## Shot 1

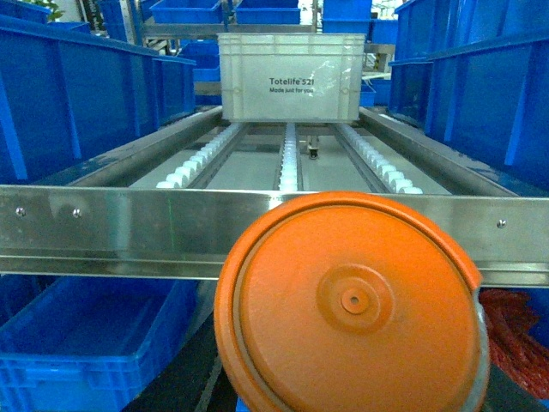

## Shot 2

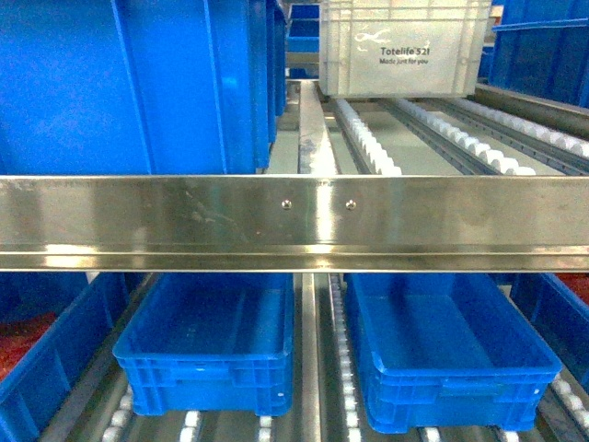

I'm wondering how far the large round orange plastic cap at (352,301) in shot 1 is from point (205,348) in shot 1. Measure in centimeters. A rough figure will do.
3 centimeters
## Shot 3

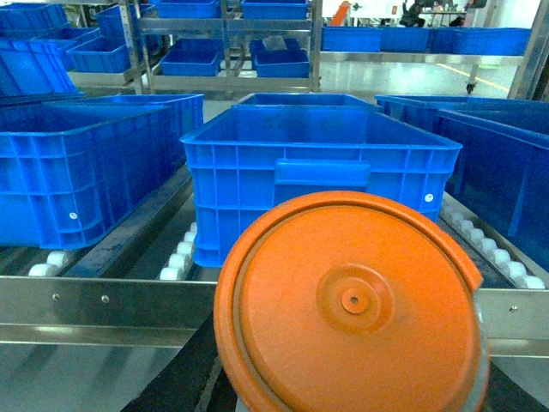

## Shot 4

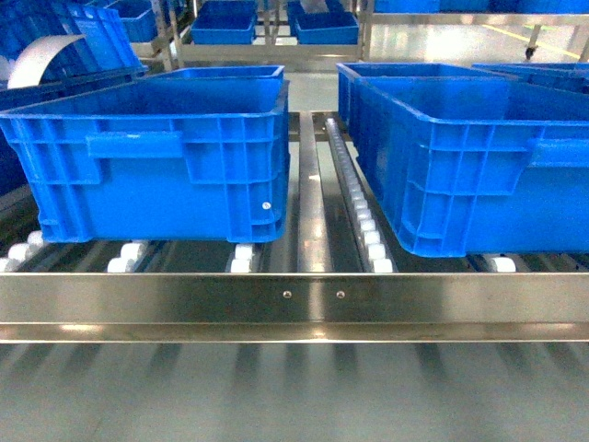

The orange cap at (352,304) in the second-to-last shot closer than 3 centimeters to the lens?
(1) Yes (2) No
2
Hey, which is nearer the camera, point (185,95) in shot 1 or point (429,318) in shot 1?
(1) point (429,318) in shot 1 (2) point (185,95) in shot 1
1
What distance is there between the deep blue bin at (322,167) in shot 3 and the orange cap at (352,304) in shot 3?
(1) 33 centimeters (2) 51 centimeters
1
